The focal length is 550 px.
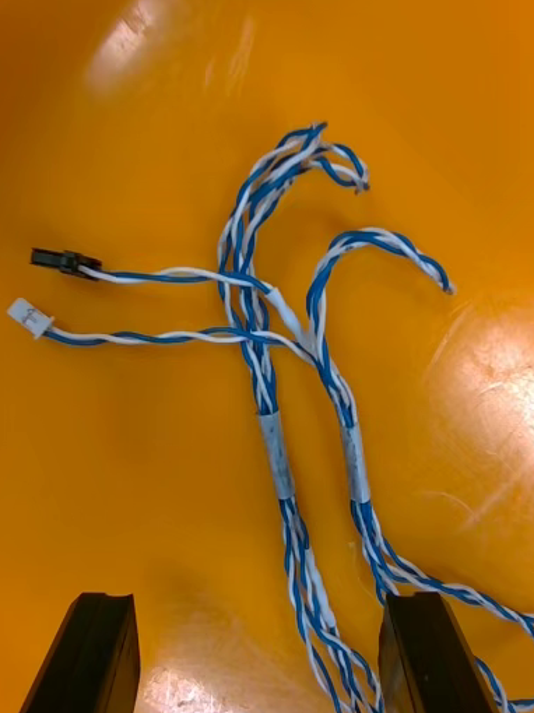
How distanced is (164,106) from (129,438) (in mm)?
71

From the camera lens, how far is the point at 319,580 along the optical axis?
0.434 ft

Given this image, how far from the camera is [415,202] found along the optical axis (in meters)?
0.12

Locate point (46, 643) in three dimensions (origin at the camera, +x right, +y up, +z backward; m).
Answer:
(-0.054, -0.070, -0.135)

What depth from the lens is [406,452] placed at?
12.8cm

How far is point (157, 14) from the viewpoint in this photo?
107 mm

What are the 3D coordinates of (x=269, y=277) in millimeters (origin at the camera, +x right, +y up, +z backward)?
(0, 17, -118)

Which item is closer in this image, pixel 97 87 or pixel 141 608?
pixel 97 87

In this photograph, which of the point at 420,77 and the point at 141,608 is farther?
the point at 141,608

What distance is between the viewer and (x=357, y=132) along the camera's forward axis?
0.11 m

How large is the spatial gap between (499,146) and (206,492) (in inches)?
3.91

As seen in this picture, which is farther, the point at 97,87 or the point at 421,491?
the point at 421,491

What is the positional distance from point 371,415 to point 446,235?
43mm

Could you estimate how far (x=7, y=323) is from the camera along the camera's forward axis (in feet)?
0.39

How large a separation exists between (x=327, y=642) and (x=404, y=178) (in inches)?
4.32

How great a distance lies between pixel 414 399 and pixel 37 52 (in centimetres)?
10.7

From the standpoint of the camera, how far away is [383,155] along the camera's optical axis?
0.375ft

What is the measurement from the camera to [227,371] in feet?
0.40

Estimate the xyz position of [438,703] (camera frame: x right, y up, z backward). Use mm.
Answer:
(24, -49, -79)

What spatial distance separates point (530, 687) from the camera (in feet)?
0.47

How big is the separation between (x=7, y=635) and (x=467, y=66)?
0.17 metres
